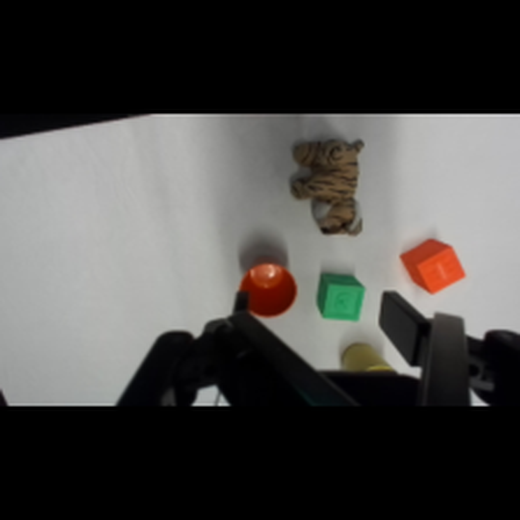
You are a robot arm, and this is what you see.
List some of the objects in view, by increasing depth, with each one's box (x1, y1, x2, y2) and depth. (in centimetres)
- tiger figurine: [292, 142, 364, 237], 37.5 cm
- orange block: [402, 239, 467, 295], 40.7 cm
- green block: [318, 274, 364, 323], 42.1 cm
- orange cup: [239, 265, 297, 318], 45.1 cm
- yellow cup: [341, 344, 395, 374], 45.7 cm

